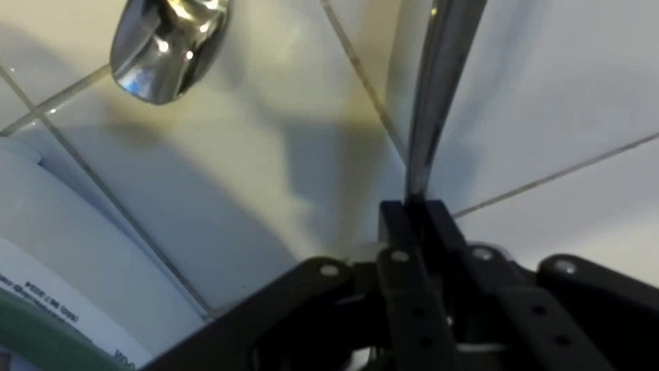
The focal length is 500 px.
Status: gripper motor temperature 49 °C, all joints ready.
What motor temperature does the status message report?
The status message reports a gripper motor temperature of 49 °C.
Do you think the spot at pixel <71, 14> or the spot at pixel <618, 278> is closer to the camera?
The spot at pixel <618, 278> is closest.
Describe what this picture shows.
A black gripper holds a shiny metal utensil over a white tiled surface, with another piece of metal cutlery at the top and a white container with a green part at the lower left.
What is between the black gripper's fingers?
A shiny metal utensil handle
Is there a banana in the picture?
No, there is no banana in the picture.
